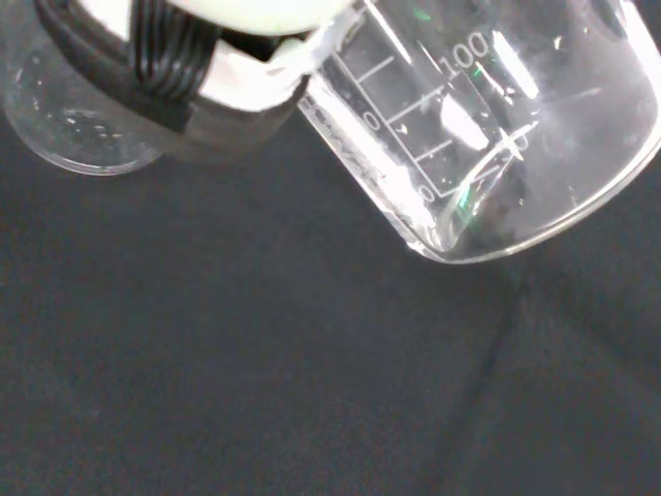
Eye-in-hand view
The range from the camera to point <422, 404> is 27.4 centimeters.
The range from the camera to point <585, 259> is 34.1 centimeters.
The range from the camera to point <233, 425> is 23.6 centimeters.
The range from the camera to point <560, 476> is 29.8 centimeters.
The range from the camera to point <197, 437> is 22.9 centimeters.
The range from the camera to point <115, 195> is 23.6 centimeters.
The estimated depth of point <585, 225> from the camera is 34.7 centimeters.
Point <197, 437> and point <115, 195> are 9.4 centimeters apart.
